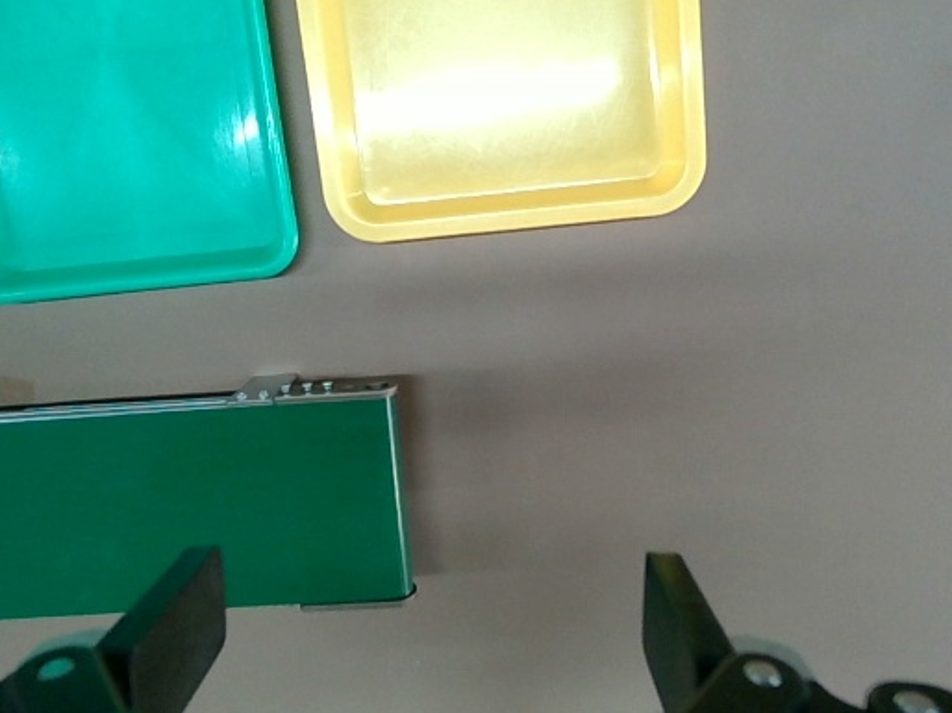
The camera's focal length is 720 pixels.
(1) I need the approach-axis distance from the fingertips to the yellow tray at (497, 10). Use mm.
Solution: 364 millimeters
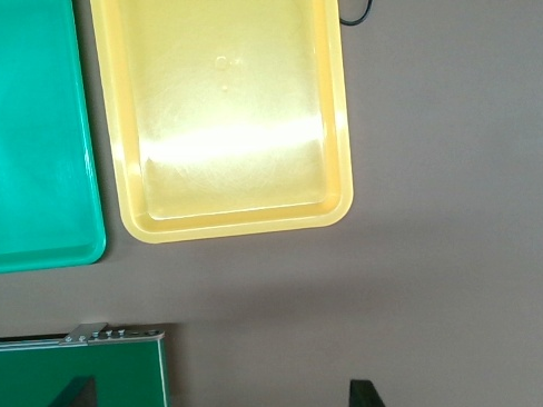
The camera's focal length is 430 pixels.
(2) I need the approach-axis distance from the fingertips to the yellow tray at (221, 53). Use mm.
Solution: 358 millimeters
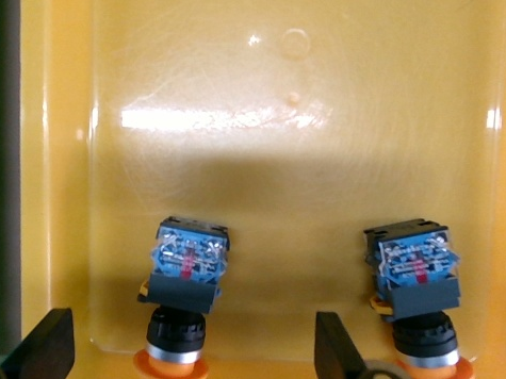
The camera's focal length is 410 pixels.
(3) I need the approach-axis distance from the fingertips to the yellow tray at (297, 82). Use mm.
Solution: 65 millimeters
